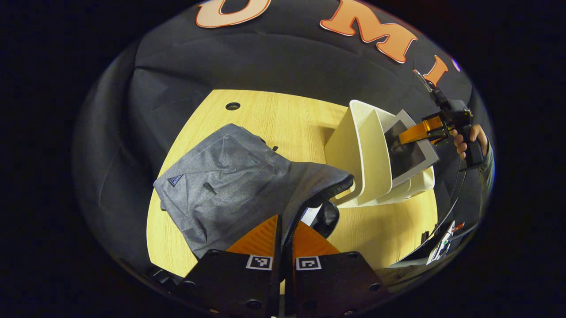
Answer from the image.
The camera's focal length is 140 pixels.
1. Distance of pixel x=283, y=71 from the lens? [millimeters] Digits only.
438
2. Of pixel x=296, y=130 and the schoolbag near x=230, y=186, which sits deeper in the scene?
pixel x=296, y=130
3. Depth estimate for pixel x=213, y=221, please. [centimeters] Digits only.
23.7
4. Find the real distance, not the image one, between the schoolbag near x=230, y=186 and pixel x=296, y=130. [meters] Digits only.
0.288
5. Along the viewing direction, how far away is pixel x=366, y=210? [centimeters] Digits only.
34.1
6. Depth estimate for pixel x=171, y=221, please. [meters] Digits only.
0.239
